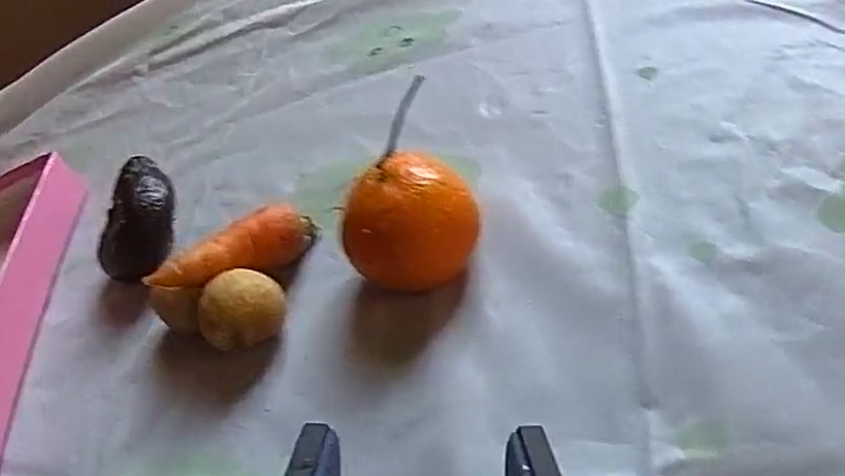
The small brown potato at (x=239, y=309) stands 2.1 cm high.
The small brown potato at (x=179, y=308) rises 1.9 cm from the table.
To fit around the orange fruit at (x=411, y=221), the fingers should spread 3.8 cm.
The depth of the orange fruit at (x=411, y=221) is 16.8 cm.
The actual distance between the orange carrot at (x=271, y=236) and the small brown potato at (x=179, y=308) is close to 3.9 cm.
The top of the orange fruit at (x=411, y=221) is 3.1 cm above the table.
